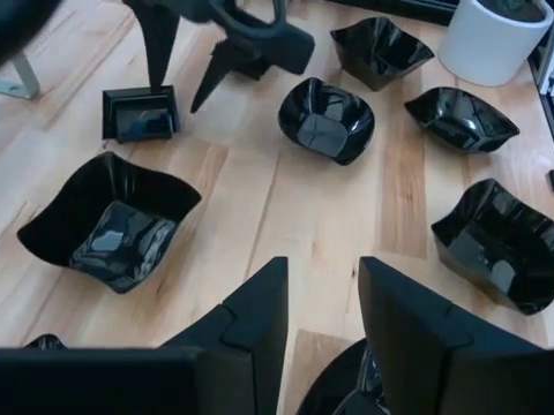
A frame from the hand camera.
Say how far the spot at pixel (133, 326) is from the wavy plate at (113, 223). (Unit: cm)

8.2 centimeters

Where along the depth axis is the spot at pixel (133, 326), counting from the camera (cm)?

24.2 centimeters

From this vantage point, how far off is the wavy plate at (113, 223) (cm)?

28.2 centimeters

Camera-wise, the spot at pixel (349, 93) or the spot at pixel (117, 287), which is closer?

the spot at pixel (117, 287)

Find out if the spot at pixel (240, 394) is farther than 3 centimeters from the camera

yes

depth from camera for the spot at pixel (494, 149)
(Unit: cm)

34.1 centimeters

